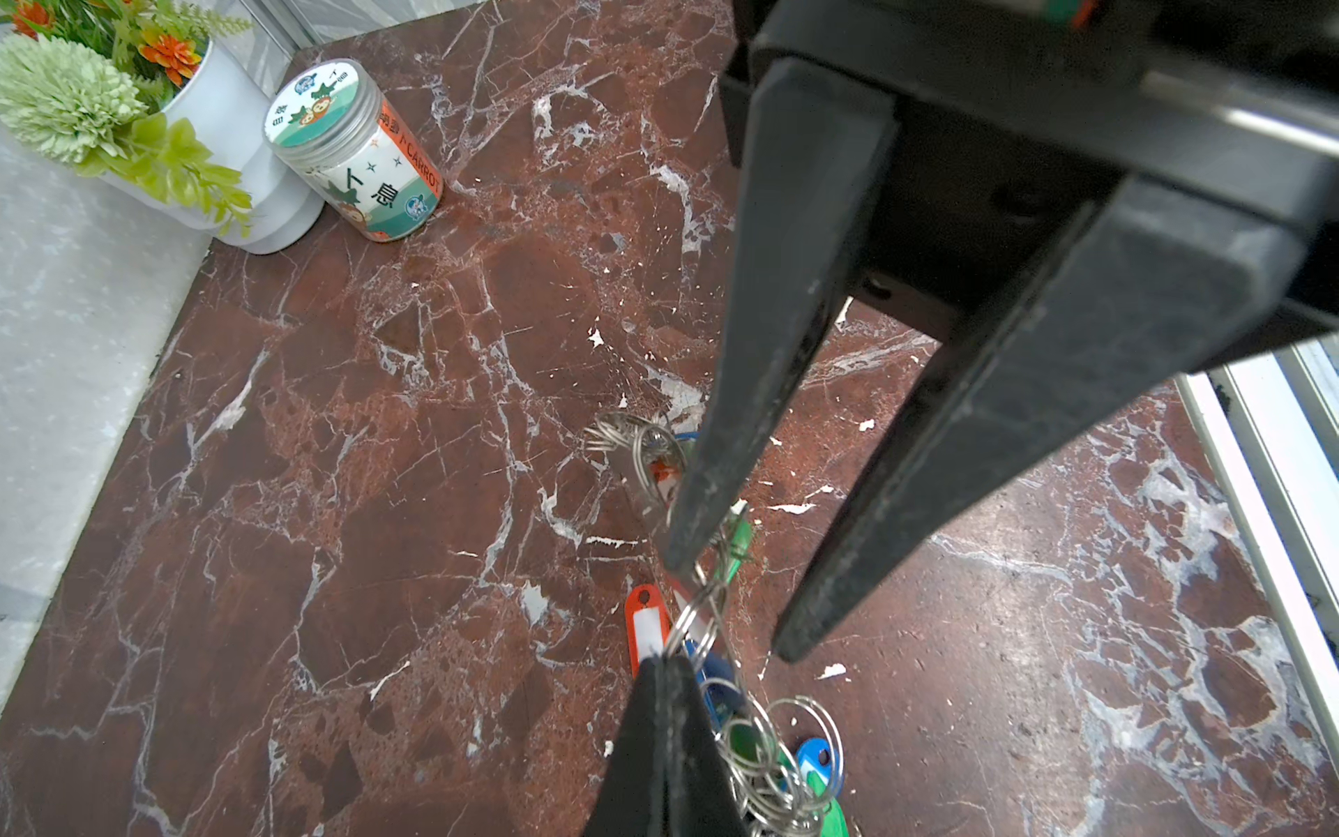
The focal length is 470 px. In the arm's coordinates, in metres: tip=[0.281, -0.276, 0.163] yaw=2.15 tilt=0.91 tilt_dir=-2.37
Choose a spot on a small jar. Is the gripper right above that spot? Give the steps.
Small jar: at (337, 132)
Going straight down, the gripper lands at: (737, 662)
Error right in the picture ≈ -0.240 m
Error up in the picture ≈ 0.303 m
Picture right, in the arm's axes = (cos(yaw), sin(yaw)) = (cos(2.15), sin(2.15)) = (-0.547, 0.837)
Picture up, in the arm's axes = (-sin(yaw), cos(yaw)) = (-0.837, -0.547)
Move = error right * picture right + error up * picture up = -0.240 * (-0.547, 0.837) + 0.303 * (-0.837, -0.547) = (-0.122, -0.367) m
New position = tip + move = (0.281, -0.276) + (-0.122, -0.367) = (0.159, -0.643) m
Distance to move = sqrt((-0.122)^2 + (-0.367)^2) = 0.387 m
Lined up (within 0.02 m)? 0.387 >= 0.02, so no
